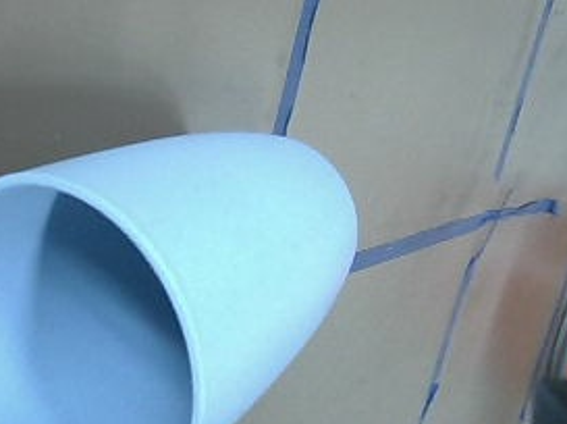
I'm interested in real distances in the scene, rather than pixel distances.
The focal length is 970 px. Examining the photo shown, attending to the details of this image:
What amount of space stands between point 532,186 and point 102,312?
409mm

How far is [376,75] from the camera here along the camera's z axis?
0.392m

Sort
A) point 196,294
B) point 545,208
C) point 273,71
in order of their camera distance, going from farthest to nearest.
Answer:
point 545,208 > point 273,71 > point 196,294

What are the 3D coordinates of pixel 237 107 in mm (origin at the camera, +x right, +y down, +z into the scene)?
(-15, -34, 316)

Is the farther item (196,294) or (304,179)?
(304,179)

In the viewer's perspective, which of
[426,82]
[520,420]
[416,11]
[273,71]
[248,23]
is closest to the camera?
[248,23]

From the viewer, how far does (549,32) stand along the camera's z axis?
54.4 cm

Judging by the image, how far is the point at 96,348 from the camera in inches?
10.25

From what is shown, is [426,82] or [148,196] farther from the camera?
[426,82]

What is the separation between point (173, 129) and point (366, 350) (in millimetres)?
227

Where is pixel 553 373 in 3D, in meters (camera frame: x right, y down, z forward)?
(0.216, 0.130, 0.826)

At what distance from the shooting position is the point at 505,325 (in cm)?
67.8

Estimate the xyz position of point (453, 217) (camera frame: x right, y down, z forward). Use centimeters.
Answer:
(8.7, 0.2, 51.9)

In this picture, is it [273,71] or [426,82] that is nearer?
[273,71]

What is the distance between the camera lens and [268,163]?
0.253 m

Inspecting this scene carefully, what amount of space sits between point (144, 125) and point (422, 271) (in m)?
0.264

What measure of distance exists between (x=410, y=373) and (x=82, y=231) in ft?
1.077

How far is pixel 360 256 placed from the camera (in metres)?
0.439

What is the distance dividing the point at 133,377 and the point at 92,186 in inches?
2.93

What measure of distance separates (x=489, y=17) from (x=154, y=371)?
0.912ft

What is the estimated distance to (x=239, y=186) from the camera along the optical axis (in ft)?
0.766

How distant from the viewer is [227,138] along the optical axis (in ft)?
0.861

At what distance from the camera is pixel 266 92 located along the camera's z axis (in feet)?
1.076
